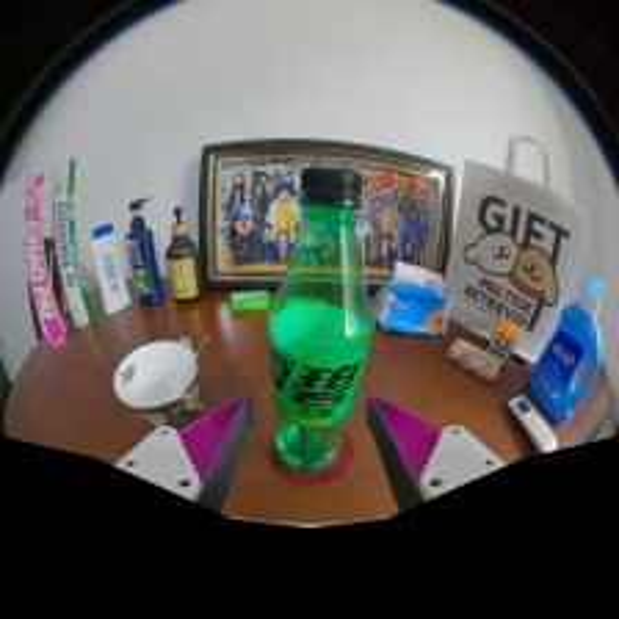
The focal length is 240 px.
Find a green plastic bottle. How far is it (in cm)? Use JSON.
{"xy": [321, 313], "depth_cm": 11.7}
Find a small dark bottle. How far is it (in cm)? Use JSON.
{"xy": [183, 258], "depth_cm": 44.4}
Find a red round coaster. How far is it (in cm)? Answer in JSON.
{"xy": [344, 460], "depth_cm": 21.4}
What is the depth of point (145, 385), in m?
0.210
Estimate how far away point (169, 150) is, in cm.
45.6
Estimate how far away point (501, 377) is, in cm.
31.2
